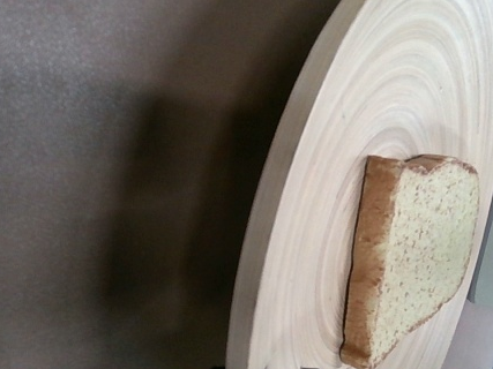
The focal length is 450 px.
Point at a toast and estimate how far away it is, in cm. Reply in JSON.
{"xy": [410, 255], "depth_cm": 24.2}
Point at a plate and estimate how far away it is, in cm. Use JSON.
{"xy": [405, 88], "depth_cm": 22.6}
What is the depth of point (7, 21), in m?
0.094
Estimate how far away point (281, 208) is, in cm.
11.4
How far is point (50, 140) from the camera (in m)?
0.107
